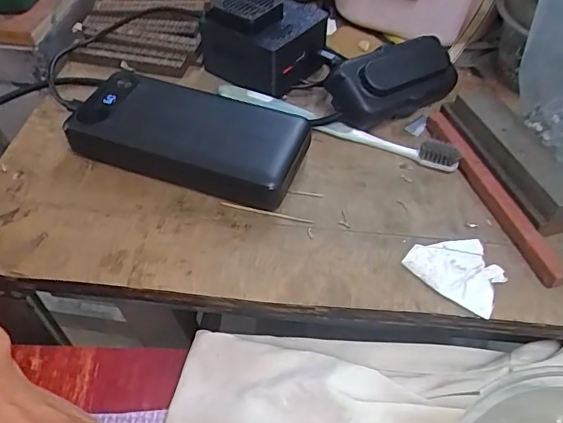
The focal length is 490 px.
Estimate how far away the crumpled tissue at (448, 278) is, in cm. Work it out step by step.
Opposite edges: (402, 258), (493, 310)
Physical size ≈ 6.0 cm
Size in pixels = √((493 - 402)² + (310 - 258)²) = 105 px
Distance from the camera = focal length × physical size / size in pixels = 490 × 6.0 / 105 = 28.0 cm
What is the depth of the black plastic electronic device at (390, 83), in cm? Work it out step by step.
Opposite edges: (332, 106), (449, 58)
Physical size ≈ 9.4 cm
Size in pixels = √((449 - 332)² + (106 - 58)²) = 126 px
Distance from the camera = focal length × physical size / size in pixels = 490 × 9.4 / 126 = 36.6 cm
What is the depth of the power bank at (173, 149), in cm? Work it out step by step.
Opposite edges: (78, 106), (299, 168)
Physical size ≈ 15.7 cm
Size in pixels = √((299 - 78)² + (168 - 106)²) = 230 px
Distance from the camera = focal length × physical size / size in pixels = 490 × 15.7 / 230 = 33.4 cm
